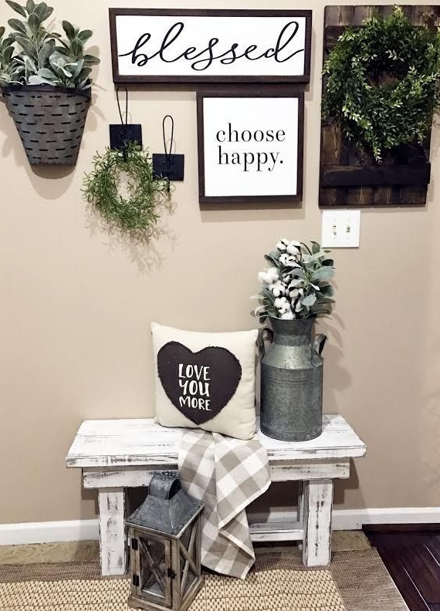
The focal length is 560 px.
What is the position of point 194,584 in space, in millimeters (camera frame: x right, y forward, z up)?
(-77, 1670, -826)

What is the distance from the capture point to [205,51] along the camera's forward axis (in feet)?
5.48

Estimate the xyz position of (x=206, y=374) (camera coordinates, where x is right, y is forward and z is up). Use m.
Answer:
(-0.04, 1.71, -0.21)

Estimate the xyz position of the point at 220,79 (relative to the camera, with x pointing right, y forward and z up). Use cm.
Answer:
(0, 169, 68)

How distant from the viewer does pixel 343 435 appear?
1.78 metres

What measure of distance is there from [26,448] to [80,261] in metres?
0.67

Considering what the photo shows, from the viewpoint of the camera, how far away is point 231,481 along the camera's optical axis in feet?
5.44

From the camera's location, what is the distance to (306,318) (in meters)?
1.71

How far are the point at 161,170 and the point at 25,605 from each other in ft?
4.47

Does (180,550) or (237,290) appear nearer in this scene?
(180,550)

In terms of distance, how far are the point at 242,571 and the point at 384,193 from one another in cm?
126

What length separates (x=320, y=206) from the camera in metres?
1.81

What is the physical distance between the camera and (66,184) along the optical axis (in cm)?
175

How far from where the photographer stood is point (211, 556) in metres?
1.72

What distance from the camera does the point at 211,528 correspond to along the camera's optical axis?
5.60ft

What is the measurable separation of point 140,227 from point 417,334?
3.26 ft

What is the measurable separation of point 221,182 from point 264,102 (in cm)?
27

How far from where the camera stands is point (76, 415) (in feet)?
6.23

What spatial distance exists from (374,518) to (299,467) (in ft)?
1.71

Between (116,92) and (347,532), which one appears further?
(347,532)

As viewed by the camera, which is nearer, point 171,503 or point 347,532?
point 171,503
